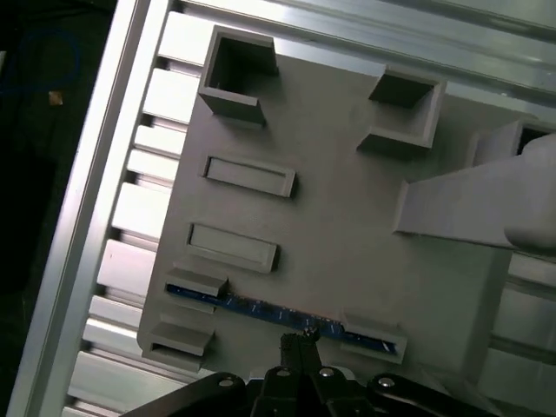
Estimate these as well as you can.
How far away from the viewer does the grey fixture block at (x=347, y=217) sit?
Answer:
About 21.6 cm from the camera.
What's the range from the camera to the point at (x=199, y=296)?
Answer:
It's 19.8 cm away.
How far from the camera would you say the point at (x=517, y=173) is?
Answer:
9.1 cm or so.
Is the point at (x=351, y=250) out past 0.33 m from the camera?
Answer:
no
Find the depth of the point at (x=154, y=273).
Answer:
About 22.3 cm from the camera.
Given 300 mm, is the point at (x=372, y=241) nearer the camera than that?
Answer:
yes
